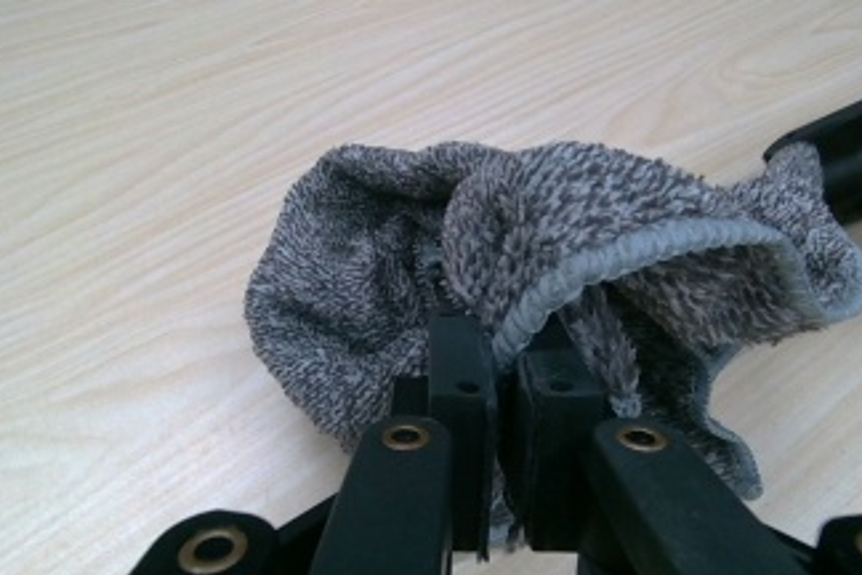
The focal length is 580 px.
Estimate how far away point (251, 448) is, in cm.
19.0
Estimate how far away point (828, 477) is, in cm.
18.5
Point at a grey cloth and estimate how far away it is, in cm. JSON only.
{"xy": [685, 270], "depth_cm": 10.7}
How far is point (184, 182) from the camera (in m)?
0.263
